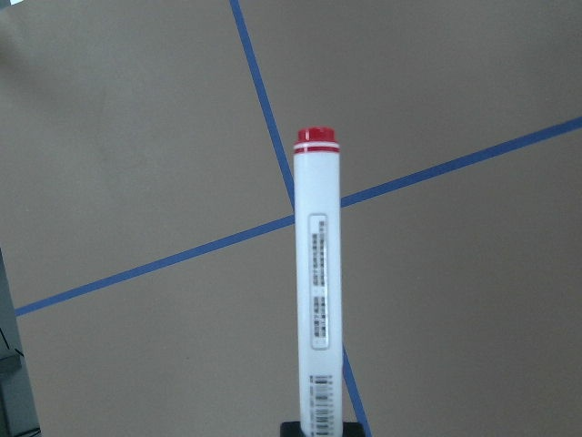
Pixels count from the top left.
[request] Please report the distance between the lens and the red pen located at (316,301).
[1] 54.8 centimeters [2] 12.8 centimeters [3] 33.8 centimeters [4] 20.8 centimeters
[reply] [2] 12.8 centimeters
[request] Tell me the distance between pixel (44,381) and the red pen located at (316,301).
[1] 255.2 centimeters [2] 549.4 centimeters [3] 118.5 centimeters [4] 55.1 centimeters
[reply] [4] 55.1 centimeters
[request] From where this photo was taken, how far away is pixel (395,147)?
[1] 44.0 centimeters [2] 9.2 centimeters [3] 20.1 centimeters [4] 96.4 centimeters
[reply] [1] 44.0 centimeters
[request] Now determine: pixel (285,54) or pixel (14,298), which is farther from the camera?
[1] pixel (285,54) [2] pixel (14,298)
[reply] [2] pixel (14,298)
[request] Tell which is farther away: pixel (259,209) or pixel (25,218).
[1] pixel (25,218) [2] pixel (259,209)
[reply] [1] pixel (25,218)
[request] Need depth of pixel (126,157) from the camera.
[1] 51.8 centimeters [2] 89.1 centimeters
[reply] [1] 51.8 centimeters
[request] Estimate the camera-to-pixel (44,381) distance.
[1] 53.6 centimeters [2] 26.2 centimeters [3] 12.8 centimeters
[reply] [1] 53.6 centimeters
